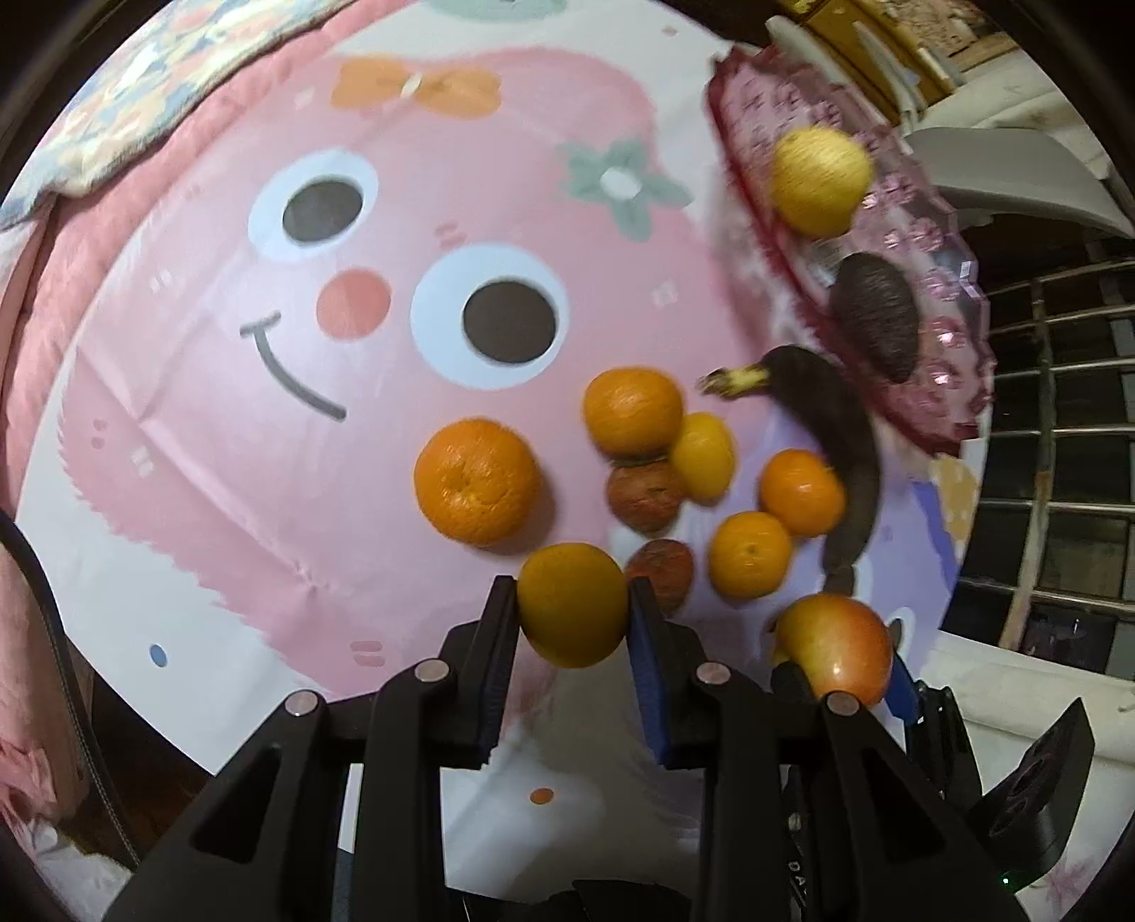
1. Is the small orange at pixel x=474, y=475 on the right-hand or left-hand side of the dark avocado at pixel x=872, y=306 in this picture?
left
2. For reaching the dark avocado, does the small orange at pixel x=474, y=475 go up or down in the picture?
up
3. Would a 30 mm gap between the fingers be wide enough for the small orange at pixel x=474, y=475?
no
